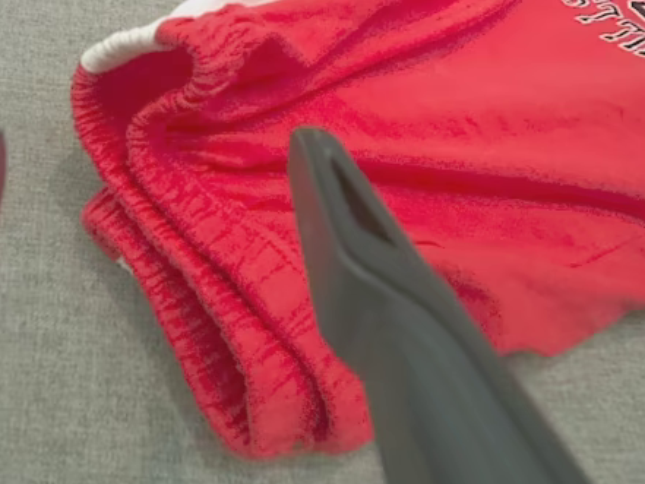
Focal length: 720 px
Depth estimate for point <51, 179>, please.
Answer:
18.0 centimeters
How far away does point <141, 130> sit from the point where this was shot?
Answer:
17.3 centimeters
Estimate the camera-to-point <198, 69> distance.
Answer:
16.7 centimeters
